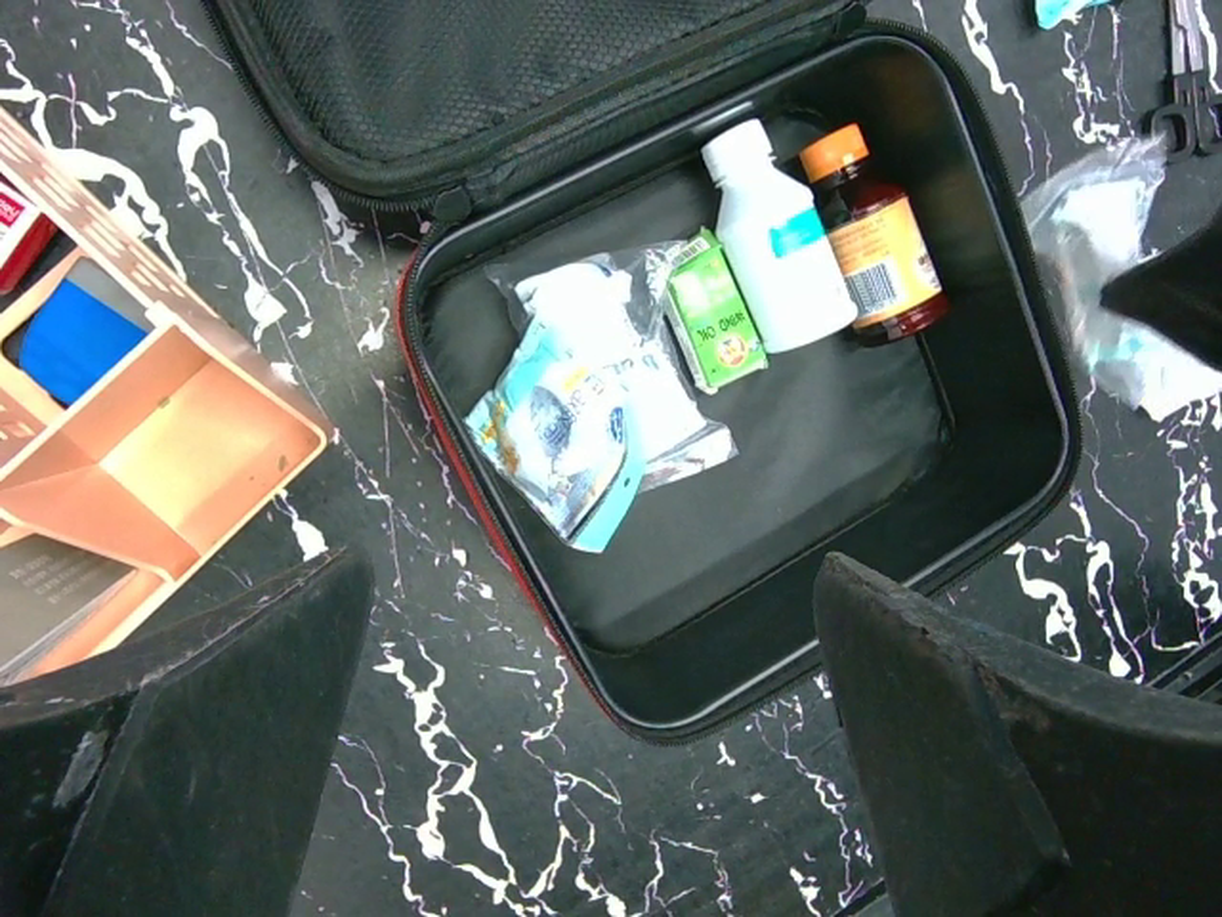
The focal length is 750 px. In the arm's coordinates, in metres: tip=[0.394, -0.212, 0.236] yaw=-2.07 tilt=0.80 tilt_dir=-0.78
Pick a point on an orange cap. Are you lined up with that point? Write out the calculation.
Orange cap: pixel (842, 148)
Where the gripper would land if lowered straight down: (496, 474)
Error right in the picture ≈ 0.165 m
Error up in the picture ≈ 0.141 m
Picture right, in the arm's axes = (cos(yaw), sin(yaw)) = (cos(-2.07), sin(-2.07)) = (-0.479, -0.878)
Picture up, in the arm's axes = (-sin(yaw), cos(yaw)) = (0.878, -0.479)
Move = error right · picture right + error up · picture up = 0.165 · (-0.479, -0.878) + 0.141 · (0.878, -0.479) = (0.045, -0.212) m
Target = tip + move = (0.394, -0.212) + (0.045, -0.212) = (0.439, -0.424) m
Length of the move = √(0.045² + (-0.212)²) = 0.217 m
Lined up (within 0.02 m)? 0.217 ≥ 0.02, so no
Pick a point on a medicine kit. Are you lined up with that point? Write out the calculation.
Medicine kit: pixel (541, 132)
Where the gripper would land if lowered straight down: (496, 474)
Error right in the picture ≈ 0.015 m
Error up in the picture ≈ 0.120 m
Picture right, in the arm's axes = (cos(yaw), sin(yaw)) = (cos(-2.07), sin(-2.07)) = (-0.479, -0.878)
Picture up, in the arm's axes = (-sin(yaw), cos(yaw)) = (0.878, -0.479)
Move = error right · picture right + error up · picture up = 0.015 · (-0.479, -0.878) + 0.120 · (0.878, -0.479) = (0.098, -0.071) m
Target = tip + move = (0.394, -0.212) + (0.098, -0.071) = (0.492, -0.283) m
Length of the move = √(0.098² + (-0.071)²) = 0.121 m
Lined up (within 0.02 m)? 0.121 ≥ 0.02, so no
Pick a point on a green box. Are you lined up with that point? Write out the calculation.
Green box: pixel (707, 310)
Where the gripper would land if lowered straight down: (496, 474)
Error right in the picture ≈ 0.104 m
Error up in the picture ≈ 0.067 m
Picture right, in the arm's axes = (cos(yaw), sin(yaw)) = (cos(-2.07), sin(-2.07)) = (-0.479, -0.878)
Picture up, in the arm's axes = (-sin(yaw), cos(yaw)) = (0.878, -0.479)
Move = error right · picture right + error up · picture up = 0.104 · (-0.479, -0.878) + 0.067 · (0.878, -0.479) = (0.009, -0.123) m
Target = tip + move = (0.394, -0.212) + (0.009, -0.123) = (0.403, -0.335) m
Length of the move = √(0.009² + (-0.123)²) = 0.123 m
Lined up (within 0.02 m)? 0.123 ≥ 0.02, so no
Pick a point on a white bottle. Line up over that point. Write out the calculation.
White bottle: pixel (770, 228)
Where the gripper would land if lowered straight down: (496, 474)
Error right in the picture ≈ 0.125 m
Error up in the picture ≈ 0.101 m
Picture right, in the arm's axes = (cos(yaw), sin(yaw)) = (cos(-2.07), sin(-2.07)) = (-0.479, -0.878)
Picture up, in the arm's axes = (-sin(yaw), cos(yaw)) = (0.878, -0.479)
Move = error right · picture right + error up · picture up = 0.125 · (-0.479, -0.878) + 0.101 · (0.878, -0.479) = (0.029, -0.158) m
Target = tip + move = (0.394, -0.212) + (0.029, -0.158) = (0.423, -0.370) m
Length of the move = √(0.029² + (-0.158)²) = 0.161 m
Lined up before the move (within 0.02 m)? 0.161 ≥ 0.02, so no
